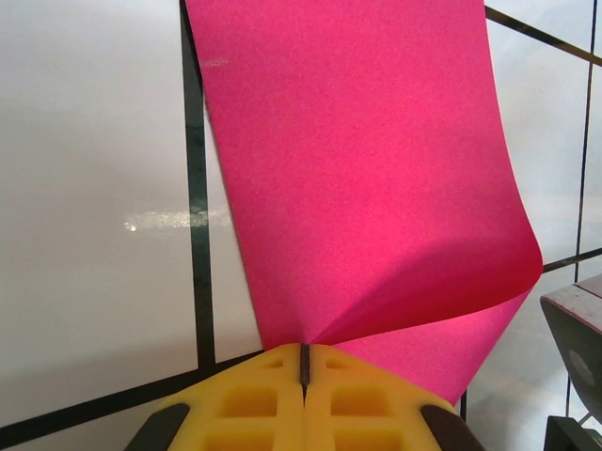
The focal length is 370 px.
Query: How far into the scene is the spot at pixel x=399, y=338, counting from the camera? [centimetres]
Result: about 11.5 centimetres
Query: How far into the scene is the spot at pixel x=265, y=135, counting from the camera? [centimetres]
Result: about 8.5 centimetres
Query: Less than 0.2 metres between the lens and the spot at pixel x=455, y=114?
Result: yes
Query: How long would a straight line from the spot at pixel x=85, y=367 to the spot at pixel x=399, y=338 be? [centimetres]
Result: about 8.5 centimetres
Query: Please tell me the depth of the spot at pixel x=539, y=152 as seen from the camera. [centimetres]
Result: about 16.0 centimetres
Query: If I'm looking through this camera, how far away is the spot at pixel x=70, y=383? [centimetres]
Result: about 6.7 centimetres
